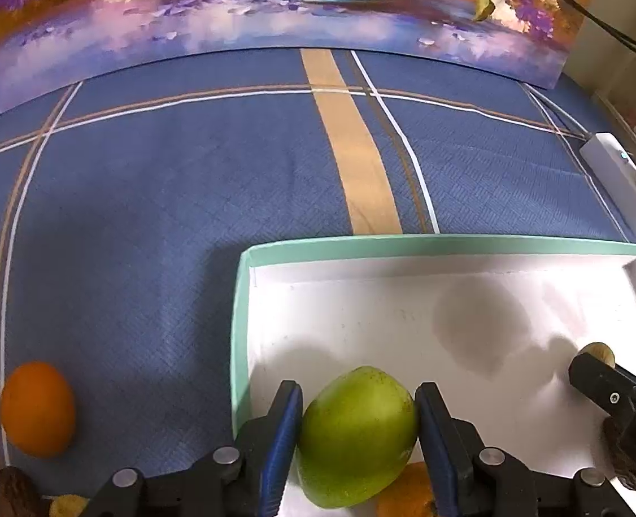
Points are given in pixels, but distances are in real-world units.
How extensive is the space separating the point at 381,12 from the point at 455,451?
12.19 inches

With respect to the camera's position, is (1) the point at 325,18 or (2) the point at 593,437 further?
(1) the point at 325,18

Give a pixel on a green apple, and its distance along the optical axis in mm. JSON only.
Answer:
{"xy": [357, 438], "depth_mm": 89}

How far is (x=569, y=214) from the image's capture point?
0.685 ft

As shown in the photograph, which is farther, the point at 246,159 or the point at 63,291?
the point at 246,159

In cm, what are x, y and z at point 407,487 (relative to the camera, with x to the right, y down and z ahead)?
(2.9, 7.7, 9.6)

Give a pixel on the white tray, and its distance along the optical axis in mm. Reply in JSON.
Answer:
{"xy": [462, 253], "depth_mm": 154}

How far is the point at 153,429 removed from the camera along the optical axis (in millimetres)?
117

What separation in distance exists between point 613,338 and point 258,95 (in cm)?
28.7

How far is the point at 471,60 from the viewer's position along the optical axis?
282mm

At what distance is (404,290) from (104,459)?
6.14 inches

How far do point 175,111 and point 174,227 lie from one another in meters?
0.094

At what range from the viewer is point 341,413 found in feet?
0.304

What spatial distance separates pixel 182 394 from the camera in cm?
12.5

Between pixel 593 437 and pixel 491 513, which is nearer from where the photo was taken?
pixel 491 513

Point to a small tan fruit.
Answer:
(65, 513)

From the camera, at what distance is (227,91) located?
213 millimetres

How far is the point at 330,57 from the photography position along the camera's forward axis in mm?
252

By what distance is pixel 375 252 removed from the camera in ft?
0.471

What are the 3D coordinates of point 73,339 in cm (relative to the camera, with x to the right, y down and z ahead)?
(-11.3, 3.3, 12.7)
